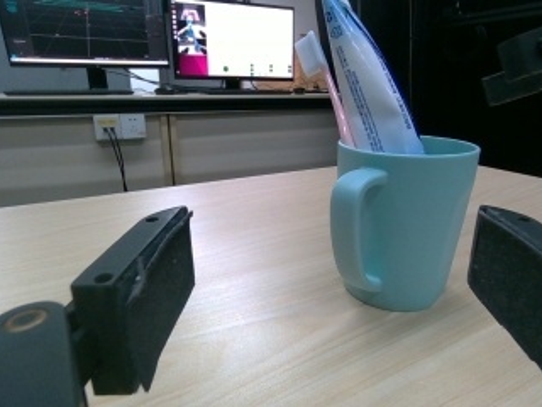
The depth of the surface at (153,41) is 1.637 m.
The straight-line distance between the surface at (171,177) and the surface at (92,199) is 1.055 m.
In terms of distance to the camera, between the surface at (171,177) and the surface at (508,216) the larger belongs to the surface at (171,177).
